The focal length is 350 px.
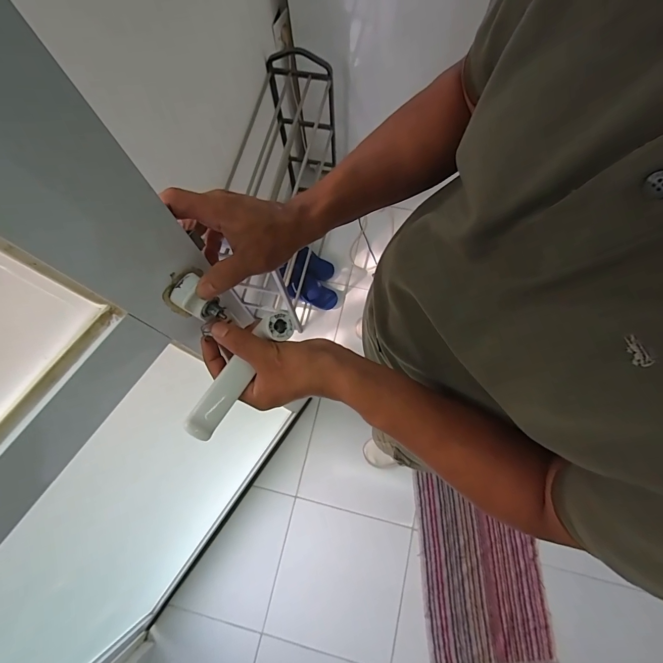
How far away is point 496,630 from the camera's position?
1064mm

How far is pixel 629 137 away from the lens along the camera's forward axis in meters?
0.159

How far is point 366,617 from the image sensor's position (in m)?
1.114

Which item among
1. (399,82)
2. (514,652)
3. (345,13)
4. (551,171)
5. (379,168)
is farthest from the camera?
(399,82)

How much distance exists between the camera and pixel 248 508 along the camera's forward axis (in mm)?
1204

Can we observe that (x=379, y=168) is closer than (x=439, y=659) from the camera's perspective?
Yes

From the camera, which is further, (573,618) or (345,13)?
(345,13)

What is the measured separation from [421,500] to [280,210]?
3.763 ft

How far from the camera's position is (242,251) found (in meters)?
0.290

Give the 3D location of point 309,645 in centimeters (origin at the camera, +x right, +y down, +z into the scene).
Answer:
(-6.9, 96.7, 108.9)

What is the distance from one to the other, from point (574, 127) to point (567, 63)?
3.4 cm

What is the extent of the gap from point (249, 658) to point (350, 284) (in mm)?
1276

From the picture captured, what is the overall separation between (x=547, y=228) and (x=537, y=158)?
0.039 metres

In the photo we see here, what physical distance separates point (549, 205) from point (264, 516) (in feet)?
4.174

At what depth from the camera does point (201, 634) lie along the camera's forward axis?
1101 mm

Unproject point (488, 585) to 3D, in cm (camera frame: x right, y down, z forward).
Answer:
(48.5, 78.5, 109.3)

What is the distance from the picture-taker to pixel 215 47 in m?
1.215

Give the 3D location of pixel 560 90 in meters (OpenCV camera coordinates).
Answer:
(0.120, -0.126, 0.185)

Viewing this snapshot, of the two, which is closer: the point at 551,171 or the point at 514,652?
the point at 551,171

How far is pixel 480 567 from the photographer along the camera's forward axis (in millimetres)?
1107

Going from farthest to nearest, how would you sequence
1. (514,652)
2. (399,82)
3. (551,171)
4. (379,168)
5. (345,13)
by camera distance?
(399,82), (345,13), (514,652), (379,168), (551,171)

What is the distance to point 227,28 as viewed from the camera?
45.42 inches

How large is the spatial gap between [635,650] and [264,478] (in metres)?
1.215
